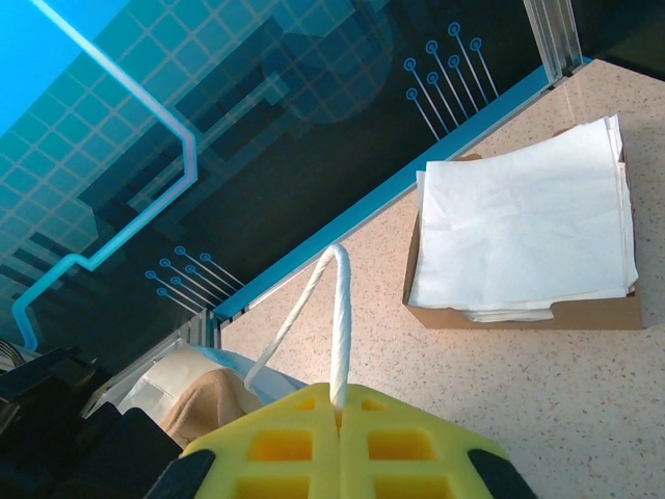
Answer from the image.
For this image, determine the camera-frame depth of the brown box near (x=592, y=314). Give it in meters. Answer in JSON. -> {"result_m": 0.343}
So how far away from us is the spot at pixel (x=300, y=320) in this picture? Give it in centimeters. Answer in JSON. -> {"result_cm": 60.0}
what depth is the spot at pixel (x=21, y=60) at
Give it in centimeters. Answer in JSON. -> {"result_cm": 47.5}
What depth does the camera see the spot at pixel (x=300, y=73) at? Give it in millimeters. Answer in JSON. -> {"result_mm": 553}
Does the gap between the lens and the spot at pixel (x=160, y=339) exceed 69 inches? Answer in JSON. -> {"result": false}
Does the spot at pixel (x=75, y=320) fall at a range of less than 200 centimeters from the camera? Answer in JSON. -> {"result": true}
